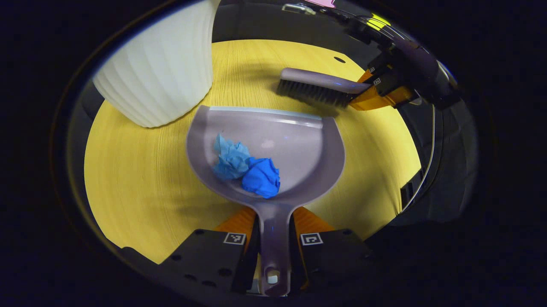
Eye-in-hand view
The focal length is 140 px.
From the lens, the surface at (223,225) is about 3.6 inches away.
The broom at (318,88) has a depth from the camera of 7.6 inches.
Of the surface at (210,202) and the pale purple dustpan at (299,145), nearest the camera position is the surface at (210,202).
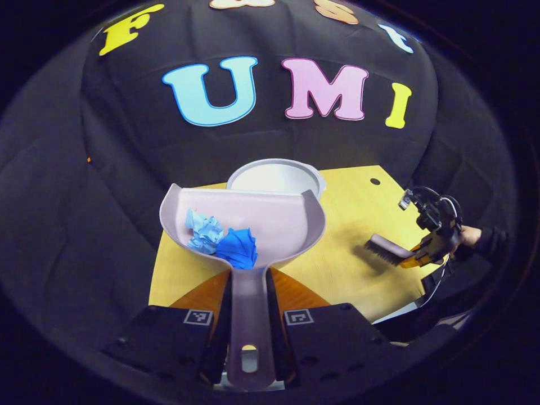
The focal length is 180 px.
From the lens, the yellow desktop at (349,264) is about 18.5 inches away.
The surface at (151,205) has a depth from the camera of 30.0 inches.
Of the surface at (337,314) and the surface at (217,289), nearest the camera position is the surface at (337,314).
